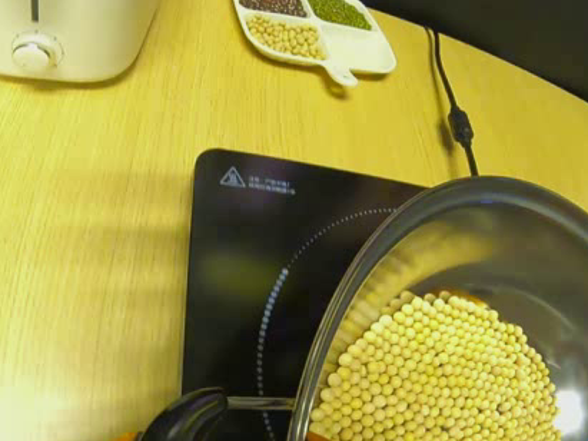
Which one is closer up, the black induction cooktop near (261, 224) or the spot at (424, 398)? the spot at (424, 398)
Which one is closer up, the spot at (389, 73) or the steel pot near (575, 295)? the steel pot near (575, 295)
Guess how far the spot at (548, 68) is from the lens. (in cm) 53.6 cm
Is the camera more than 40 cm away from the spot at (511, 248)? no
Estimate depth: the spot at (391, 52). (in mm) 420 mm
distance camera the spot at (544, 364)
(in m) 0.241 m
